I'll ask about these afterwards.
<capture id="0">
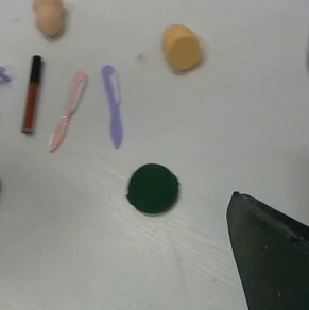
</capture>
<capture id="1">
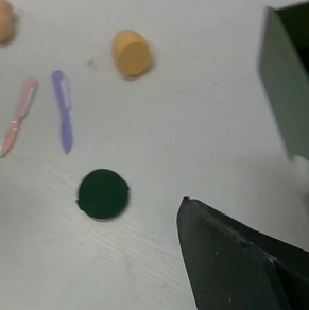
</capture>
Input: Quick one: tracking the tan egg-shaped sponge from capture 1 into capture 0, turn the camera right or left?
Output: right
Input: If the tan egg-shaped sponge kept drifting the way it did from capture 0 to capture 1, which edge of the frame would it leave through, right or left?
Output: left
